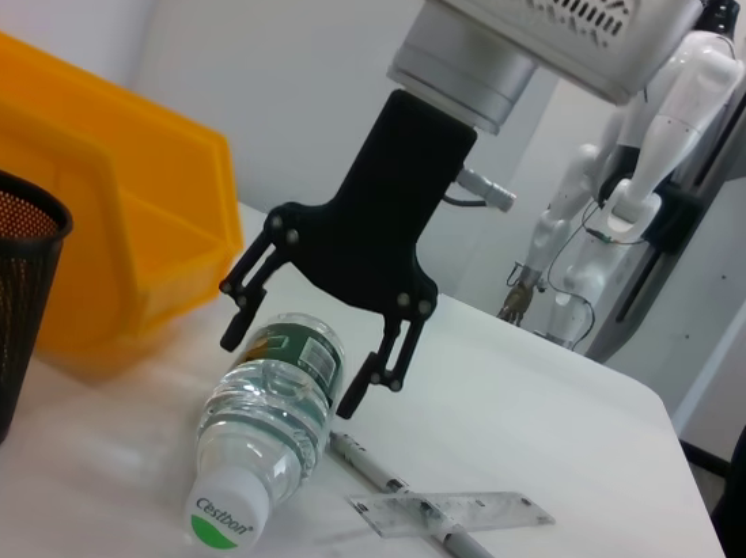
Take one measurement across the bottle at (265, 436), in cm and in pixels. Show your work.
Actual size ≈ 5.6 cm
Edge pixels: (210, 399), (313, 468)
Apparent size = √((313 − 210)² + (468 − 399)²) = 124 px
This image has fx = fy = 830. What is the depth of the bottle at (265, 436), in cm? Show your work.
Depth = focal length × actual size / apparent size = 830 × 5.6 / 124 = 37.5 cm
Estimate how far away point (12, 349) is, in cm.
33.2
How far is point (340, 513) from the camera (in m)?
0.409
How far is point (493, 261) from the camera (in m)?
2.550
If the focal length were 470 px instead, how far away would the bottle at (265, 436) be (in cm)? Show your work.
Depth = focal length × actual size / apparent size = 470 × 5.6 / 124 = 21.2 cm
